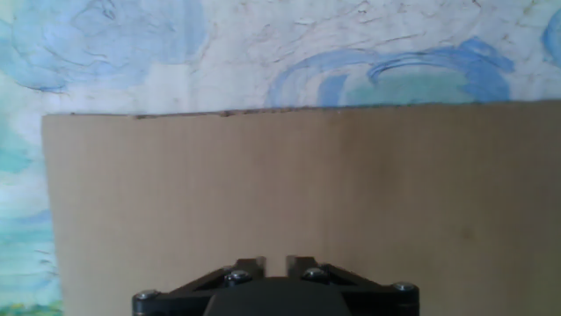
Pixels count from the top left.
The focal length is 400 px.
Q: Please compute the straight-line distance between the surface at (536, 40) and the surface at (41, 203). Answer in m. Round it.
A: 0.42 metres
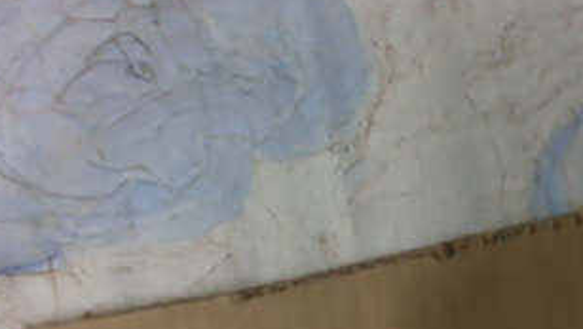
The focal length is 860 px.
Q: Please compute the straight-line distance between the surface at (451, 253) and the surface at (357, 276). Answer in m. Round it.
A: 0.03 metres
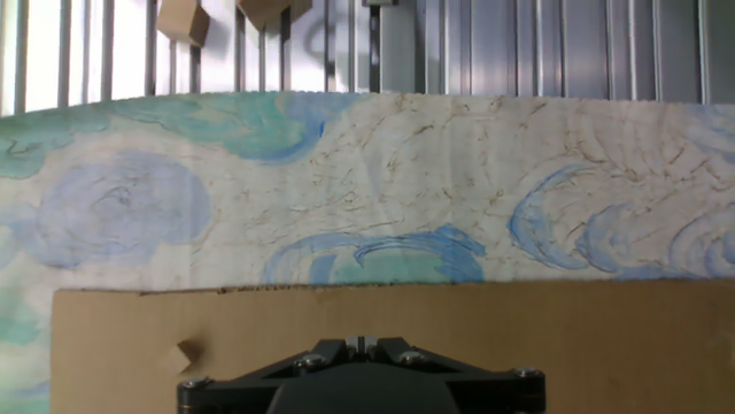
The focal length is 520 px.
Q: Please compute the straight-line distance between the surface at (299, 306) and the surface at (521, 313). Answer in m. Round it.
A: 0.19 metres
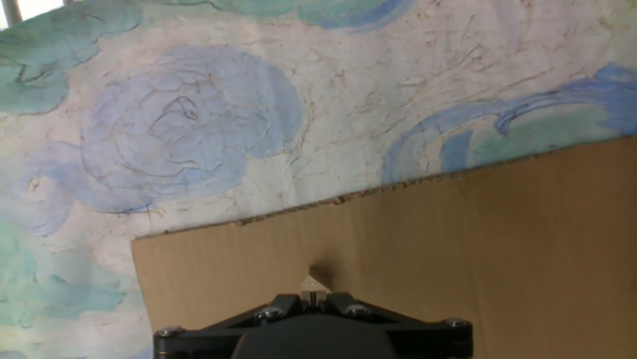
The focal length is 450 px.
Q: Please compute the straight-line distance between the surface at (372, 32) and the surface at (246, 291). Answer in m. Round it.
A: 0.20 metres
